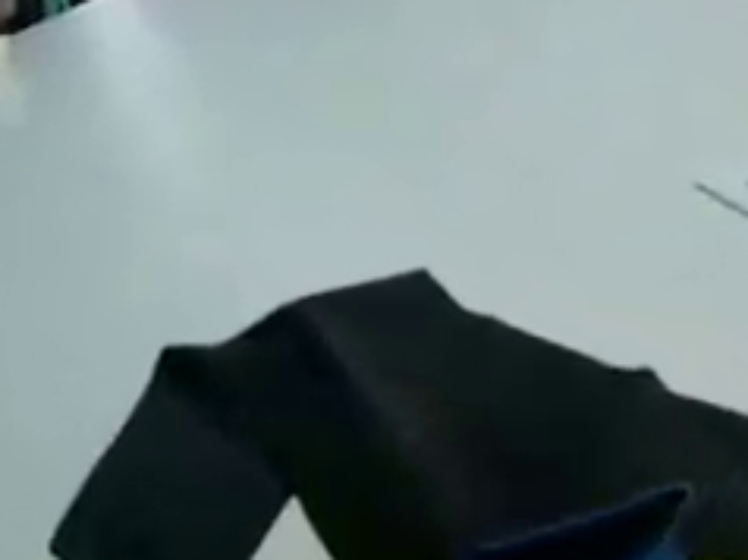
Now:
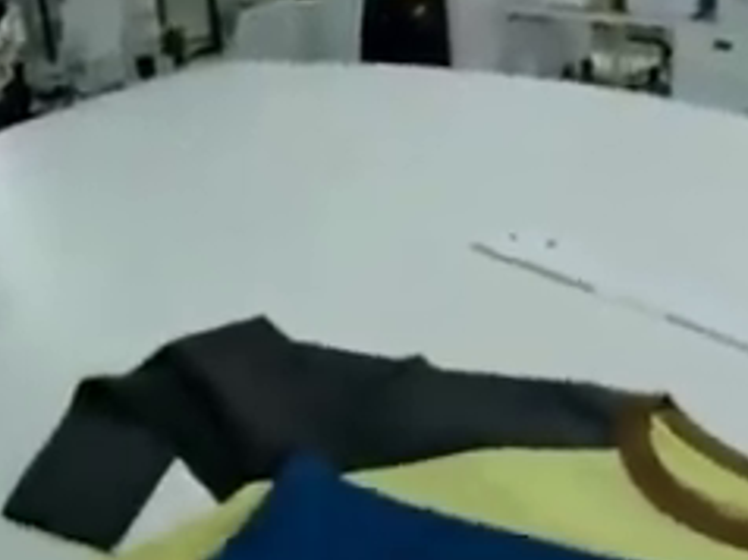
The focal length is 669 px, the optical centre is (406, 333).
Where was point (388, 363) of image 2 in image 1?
[603, 373]
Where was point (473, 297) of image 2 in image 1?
[714, 272]
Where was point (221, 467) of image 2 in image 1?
[359, 525]
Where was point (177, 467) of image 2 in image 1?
[293, 514]
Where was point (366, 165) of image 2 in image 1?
[553, 51]
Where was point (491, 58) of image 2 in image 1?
out of view
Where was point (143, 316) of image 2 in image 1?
[262, 244]
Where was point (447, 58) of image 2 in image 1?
out of view
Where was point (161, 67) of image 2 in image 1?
out of view
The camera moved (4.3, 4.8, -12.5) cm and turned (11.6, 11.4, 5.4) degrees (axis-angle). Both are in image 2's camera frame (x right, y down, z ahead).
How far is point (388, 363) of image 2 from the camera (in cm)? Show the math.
Same point in image 1: (603, 373)
Lens distortion: small
Without the rotation = (603, 373) rotated by (-11.6, -11.4, -5.4) degrees = (477, 496)
Parallax in y = 496 − 363 = 133 px
Pixels from centre = 496 − 333 = 163 px
Depth = (focal length × move down − pixels from centre × move ahead) / parallax = (669 × 4.8 − 163 × (-12.5)) / 133 = (3211.2 − (-2037.5)) / 133 = 5248.7 / 133 = 39.5 cm
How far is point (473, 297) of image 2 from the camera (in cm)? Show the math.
Same point in image 1: (714, 272)
Lens distortion: too large to triangulate
Depth ≈ 45.5 cm
